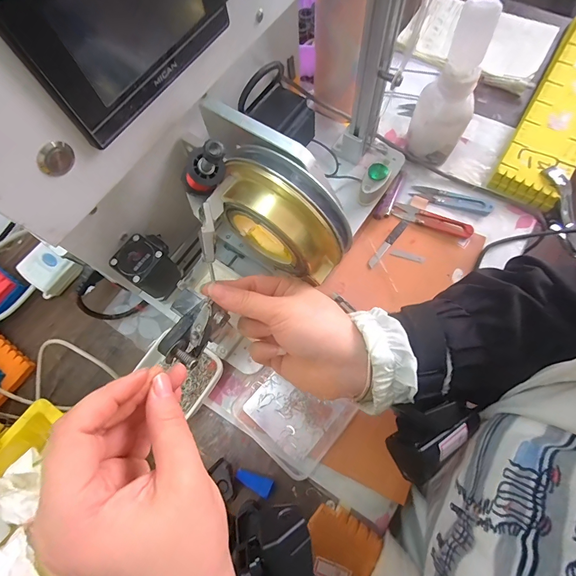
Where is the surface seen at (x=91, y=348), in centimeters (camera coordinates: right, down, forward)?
(-24.8, 7.6, 42.2)

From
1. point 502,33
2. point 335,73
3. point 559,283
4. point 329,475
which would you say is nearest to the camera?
point 559,283

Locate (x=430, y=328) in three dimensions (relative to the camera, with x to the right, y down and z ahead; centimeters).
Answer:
(10.3, 2.9, 24.4)

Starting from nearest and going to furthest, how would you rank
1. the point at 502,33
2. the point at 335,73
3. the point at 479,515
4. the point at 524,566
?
the point at 524,566, the point at 479,515, the point at 335,73, the point at 502,33

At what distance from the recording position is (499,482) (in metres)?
0.205

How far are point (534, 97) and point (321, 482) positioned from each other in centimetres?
56.6

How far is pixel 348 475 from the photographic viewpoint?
1.136 ft

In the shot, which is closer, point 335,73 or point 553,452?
point 553,452

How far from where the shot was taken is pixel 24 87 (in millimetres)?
170

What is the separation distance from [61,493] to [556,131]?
0.607 metres

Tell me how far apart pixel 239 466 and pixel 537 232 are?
0.456 m

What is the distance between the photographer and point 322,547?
0.318 m

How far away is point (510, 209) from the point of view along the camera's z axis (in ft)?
1.414

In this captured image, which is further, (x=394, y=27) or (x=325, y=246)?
(x=394, y=27)

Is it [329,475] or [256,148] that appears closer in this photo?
[256,148]

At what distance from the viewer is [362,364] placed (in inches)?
9.27

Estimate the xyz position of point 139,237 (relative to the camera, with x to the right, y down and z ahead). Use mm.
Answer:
(-147, -50, 331)

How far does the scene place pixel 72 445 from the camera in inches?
5.95

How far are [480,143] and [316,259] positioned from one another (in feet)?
1.179

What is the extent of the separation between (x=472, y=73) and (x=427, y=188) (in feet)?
0.441

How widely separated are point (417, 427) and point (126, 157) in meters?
0.293

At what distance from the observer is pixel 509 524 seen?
193mm

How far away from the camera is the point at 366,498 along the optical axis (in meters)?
0.340
